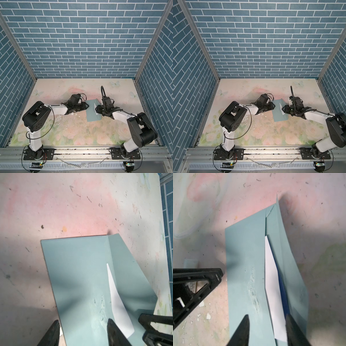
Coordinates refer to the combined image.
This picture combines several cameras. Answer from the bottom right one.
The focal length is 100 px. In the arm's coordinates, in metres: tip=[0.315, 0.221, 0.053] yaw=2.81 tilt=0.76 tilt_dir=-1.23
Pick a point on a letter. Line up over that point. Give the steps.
Letter: at (271, 278)
Where the gripper would land: (280, 307)
Offset right in the image ≈ -0.012 m
Offset up in the image ≈ 0.036 m
Image right, in the arm's axes = (cos(yaw), sin(yaw)) = (cos(2.81), sin(2.81)) = (-0.946, 0.326)
Image up, in the arm's axes = (-sin(yaw), cos(yaw)) = (-0.326, -0.946)
Move = offset right × image right + offset up × image up = -0.012 × (-0.946, 0.326) + 0.036 × (-0.326, -0.946) = (0.000, -0.038) m
Goal = tip + move = (0.315, 0.221) + (0.000, -0.038) = (0.315, 0.183) m
Length of the move = √(0.000² + (-0.038)²) = 0.038 m
Lined up before moving (within 0.02 m)? 0.038 ≥ 0.02, so no
